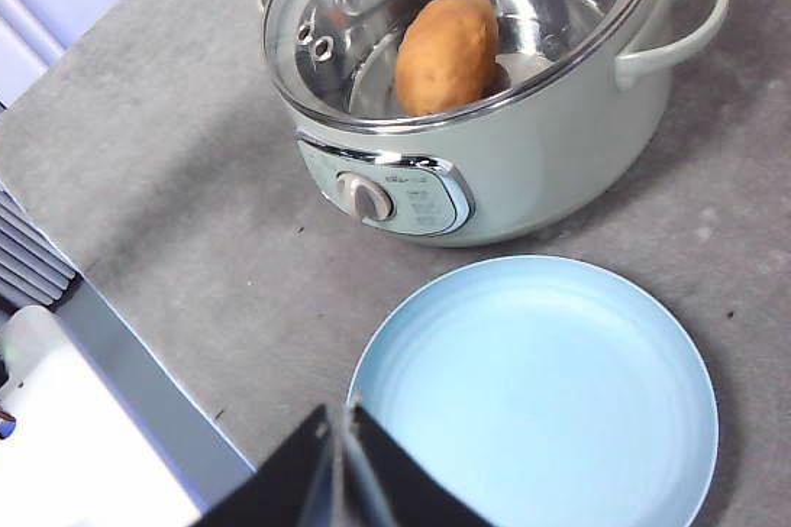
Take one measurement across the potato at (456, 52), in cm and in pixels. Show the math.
Physical span ~ 6.2 cm
Edges: (399, 52), (496, 52)
Span in pixels = 496 - 399 = 97 px
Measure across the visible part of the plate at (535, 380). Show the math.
Physical span ~ 19.4 cm
Edges: (417, 292), (698, 506)
Span in pixels = sqrt((698 - 417)**2 + (506 - 292)**2) = 353 px
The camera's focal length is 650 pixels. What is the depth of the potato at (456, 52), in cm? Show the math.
Distance = focal length * physical span / span in pixels = 650 * 6.2 / 97 = 41.5 cm
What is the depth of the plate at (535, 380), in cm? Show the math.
Distance = focal length * physical span / span in pixels = 650 * 19.4 / 353 = 35.7 cm
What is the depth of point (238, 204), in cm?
56.5
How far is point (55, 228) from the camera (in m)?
0.65
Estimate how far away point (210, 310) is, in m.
0.52
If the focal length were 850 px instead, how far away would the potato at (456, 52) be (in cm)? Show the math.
Distance = focal length * physical span / span in pixels = 850 * 6.2 / 97 = 54.3 cm
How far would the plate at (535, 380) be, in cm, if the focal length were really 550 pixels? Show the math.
Distance = focal length * physical span / span in pixels = 550 * 19.4 / 353 = 30.2 cm
